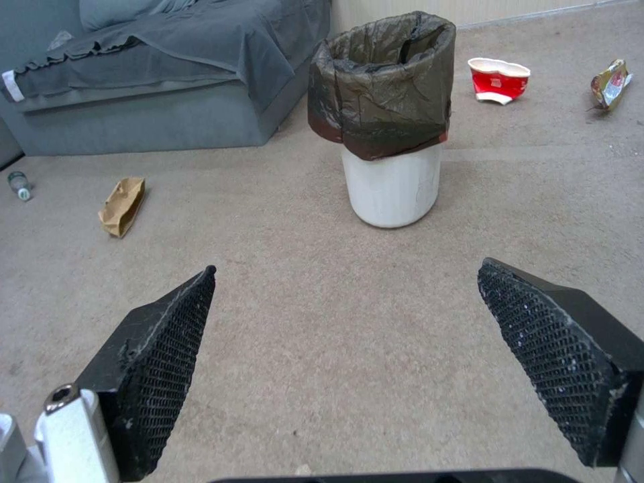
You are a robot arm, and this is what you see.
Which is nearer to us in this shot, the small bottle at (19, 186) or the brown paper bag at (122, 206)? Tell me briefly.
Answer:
Closer: the brown paper bag
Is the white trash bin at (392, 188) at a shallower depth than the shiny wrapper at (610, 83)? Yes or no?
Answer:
Yes.
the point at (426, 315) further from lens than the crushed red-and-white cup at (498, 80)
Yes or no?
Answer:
No.
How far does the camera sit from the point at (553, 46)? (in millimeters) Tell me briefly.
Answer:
Estimated at 1110 mm.
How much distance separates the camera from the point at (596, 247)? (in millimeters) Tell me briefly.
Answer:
The camera is 562 mm from the point at (596, 247).
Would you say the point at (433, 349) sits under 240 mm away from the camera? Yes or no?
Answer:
No.
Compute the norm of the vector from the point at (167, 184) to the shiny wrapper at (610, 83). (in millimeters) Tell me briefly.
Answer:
Looks like 1282 mm.
